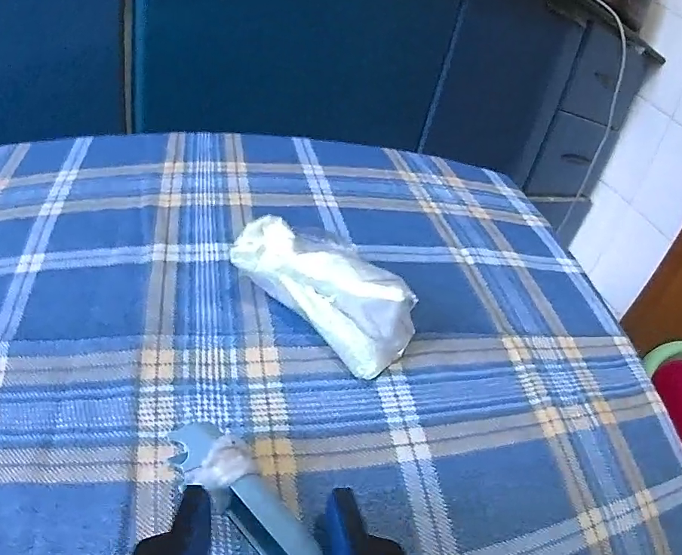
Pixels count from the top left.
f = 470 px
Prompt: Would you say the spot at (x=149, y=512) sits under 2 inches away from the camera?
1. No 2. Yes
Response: 1

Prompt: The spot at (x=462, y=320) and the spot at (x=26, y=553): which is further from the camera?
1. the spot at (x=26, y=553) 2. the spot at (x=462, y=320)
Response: 2

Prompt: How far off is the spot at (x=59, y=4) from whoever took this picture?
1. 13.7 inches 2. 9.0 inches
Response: 1

